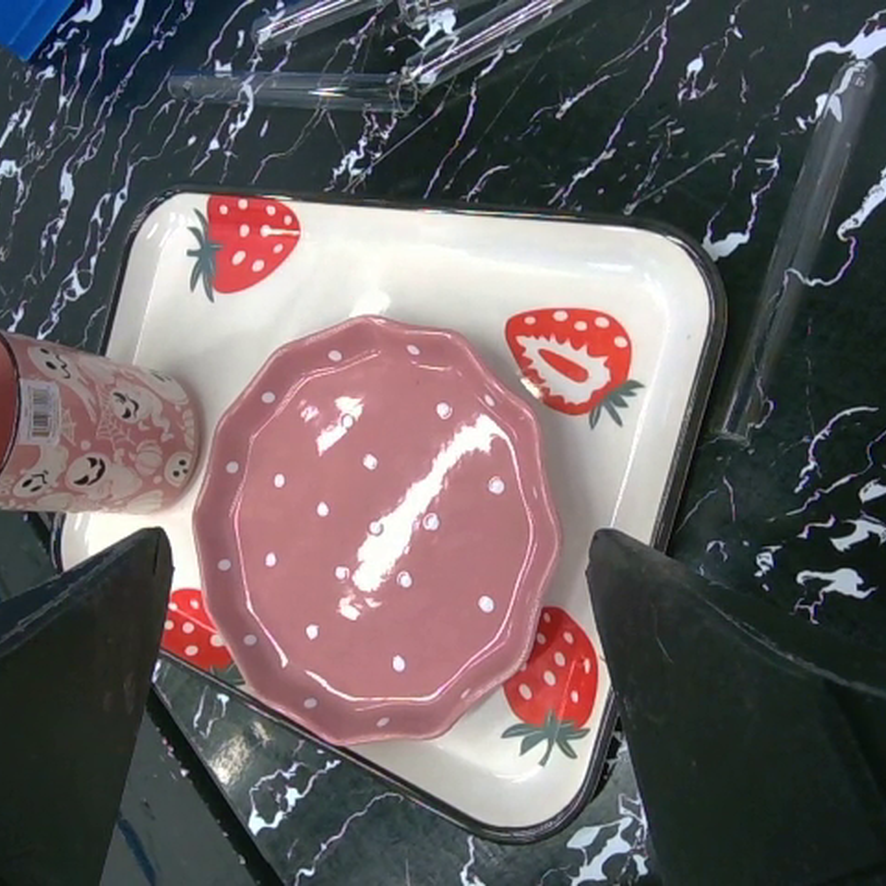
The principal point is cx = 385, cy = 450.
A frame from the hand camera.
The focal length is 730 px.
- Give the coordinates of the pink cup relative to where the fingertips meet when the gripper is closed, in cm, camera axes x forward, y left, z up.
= (17.0, 15.6, 3.1)
